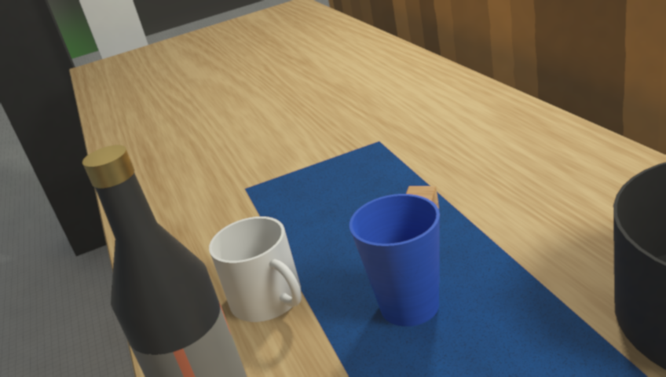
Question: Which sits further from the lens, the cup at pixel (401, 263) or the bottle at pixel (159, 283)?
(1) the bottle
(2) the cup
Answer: (2)

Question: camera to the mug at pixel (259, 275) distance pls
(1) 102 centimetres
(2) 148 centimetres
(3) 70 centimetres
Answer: (3)

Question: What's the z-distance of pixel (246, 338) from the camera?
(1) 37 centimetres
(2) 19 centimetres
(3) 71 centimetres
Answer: (3)

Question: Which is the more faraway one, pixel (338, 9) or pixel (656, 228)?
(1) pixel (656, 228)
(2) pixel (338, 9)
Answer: (2)

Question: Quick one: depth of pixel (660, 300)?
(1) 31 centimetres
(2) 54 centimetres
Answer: (2)

